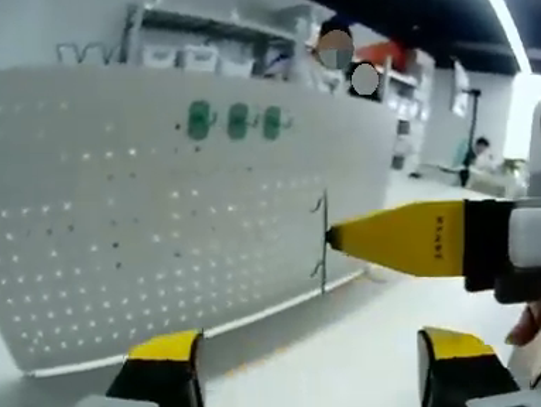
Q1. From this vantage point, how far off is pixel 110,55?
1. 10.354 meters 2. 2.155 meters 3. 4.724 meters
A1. 2. 2.155 meters

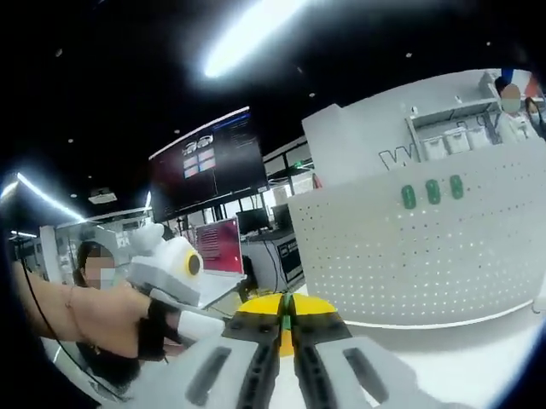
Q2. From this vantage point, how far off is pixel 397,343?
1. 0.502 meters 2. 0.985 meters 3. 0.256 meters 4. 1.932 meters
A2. 3. 0.256 meters

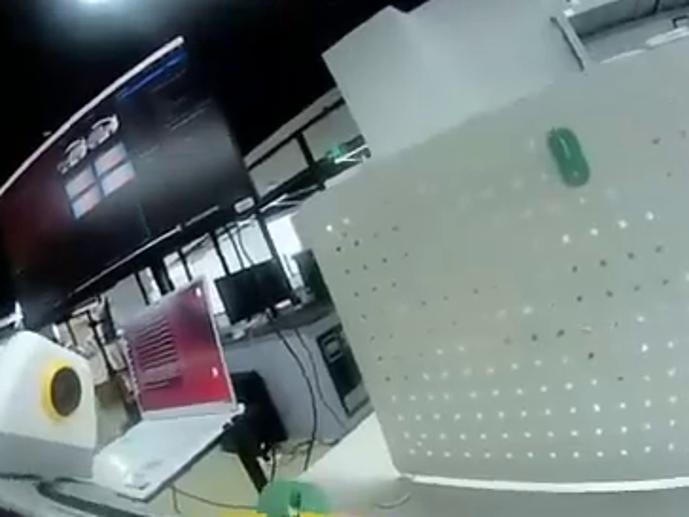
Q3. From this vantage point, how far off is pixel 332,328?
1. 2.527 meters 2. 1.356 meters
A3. 1. 2.527 meters

